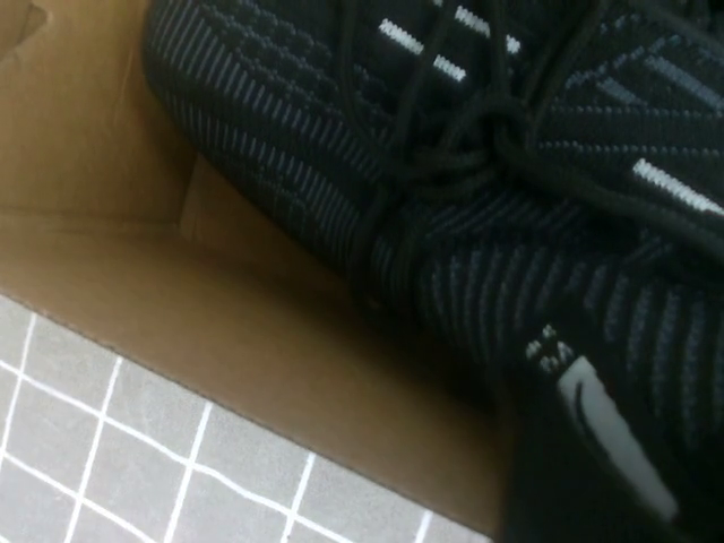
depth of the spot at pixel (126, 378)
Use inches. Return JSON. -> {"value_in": 11.5}
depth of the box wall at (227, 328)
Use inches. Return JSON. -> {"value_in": 6.6}
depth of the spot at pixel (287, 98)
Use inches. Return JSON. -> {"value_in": 6.8}
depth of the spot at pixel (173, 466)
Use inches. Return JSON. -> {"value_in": 11.2}
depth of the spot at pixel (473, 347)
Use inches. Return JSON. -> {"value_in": 5.4}
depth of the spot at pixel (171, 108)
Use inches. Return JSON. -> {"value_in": 7.9}
